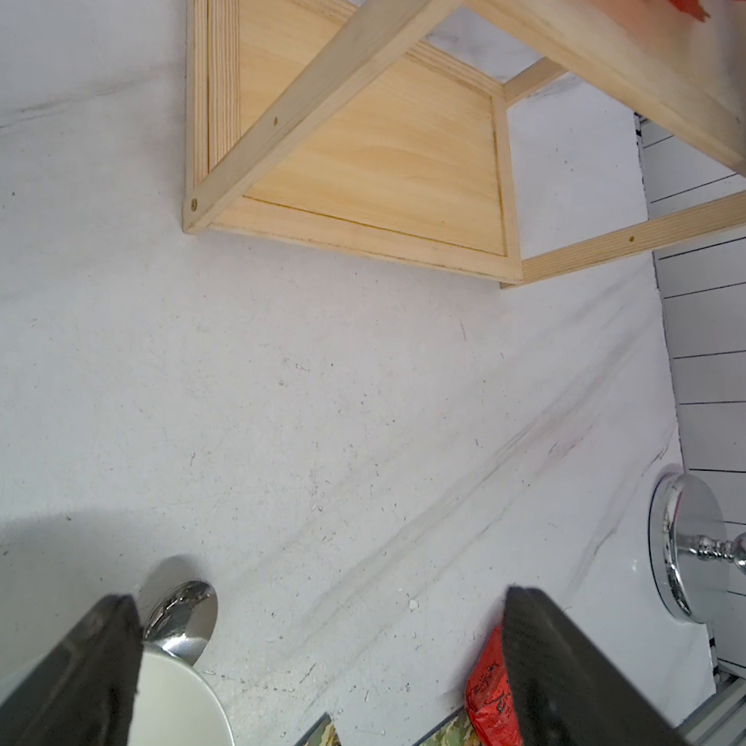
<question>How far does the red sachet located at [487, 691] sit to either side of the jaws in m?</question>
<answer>right: 0.125</answer>
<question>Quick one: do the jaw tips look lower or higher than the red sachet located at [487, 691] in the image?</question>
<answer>Higher</answer>
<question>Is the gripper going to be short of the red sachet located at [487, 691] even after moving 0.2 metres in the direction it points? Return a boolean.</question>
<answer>False</answer>
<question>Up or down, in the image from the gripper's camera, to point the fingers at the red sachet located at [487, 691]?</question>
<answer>down</answer>
